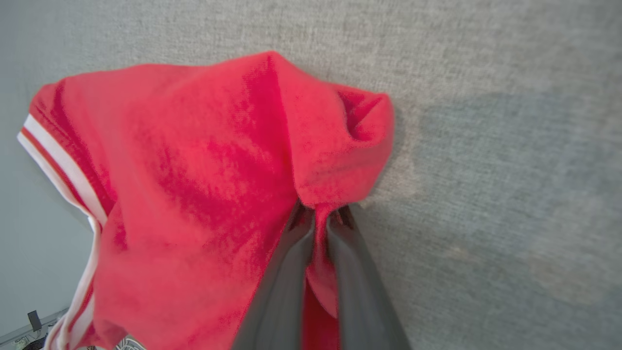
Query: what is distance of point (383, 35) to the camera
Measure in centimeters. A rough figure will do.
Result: I'd say 8cm.
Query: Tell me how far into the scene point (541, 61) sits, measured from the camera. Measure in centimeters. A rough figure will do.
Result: 6cm from the camera.
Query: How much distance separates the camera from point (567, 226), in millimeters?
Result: Roughly 65mm.
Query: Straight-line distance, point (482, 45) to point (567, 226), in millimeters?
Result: Best guess: 58mm.
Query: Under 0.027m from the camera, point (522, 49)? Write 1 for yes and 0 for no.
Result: 0
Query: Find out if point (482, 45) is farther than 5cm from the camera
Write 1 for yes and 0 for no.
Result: 1
